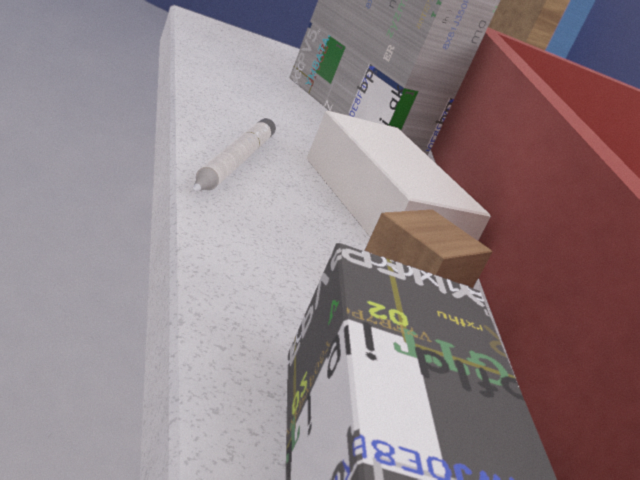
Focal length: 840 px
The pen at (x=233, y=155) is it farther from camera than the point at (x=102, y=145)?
No
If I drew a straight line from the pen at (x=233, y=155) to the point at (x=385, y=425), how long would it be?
The distance is about 203 millimeters.
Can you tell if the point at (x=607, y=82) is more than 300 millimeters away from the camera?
Yes
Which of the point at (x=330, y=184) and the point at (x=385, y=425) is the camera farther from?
The point at (x=330, y=184), I'd say.
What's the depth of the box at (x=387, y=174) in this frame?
342 millimeters, roughly.
